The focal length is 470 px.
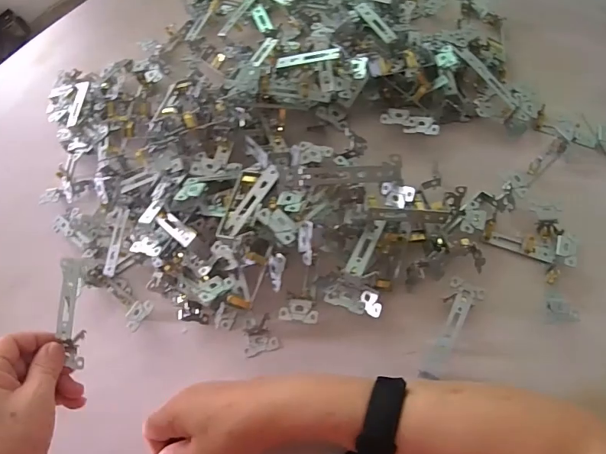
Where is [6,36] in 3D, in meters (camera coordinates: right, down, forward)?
(-1.527, -1.115, 2.043)

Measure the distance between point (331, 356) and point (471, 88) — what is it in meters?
0.298

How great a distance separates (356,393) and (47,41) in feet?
2.433

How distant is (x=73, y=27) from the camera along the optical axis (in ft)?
2.196

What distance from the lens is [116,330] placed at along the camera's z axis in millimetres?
441

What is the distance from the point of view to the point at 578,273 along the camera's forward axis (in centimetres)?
34.9

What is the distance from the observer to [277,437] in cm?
29.8

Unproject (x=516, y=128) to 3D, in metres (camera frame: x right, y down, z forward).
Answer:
(0.214, -0.103, 0.430)

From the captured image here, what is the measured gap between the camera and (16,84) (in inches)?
26.29

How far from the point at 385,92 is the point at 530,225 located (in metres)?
0.187

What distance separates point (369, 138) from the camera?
1.484ft

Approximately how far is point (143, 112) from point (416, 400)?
408mm

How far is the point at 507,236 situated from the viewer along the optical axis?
0.393 m

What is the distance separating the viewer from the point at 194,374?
40.7 centimetres

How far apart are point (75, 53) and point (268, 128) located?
390mm

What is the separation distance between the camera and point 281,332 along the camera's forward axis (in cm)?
40.5

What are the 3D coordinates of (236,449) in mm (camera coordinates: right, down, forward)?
(-44, 155, 300)
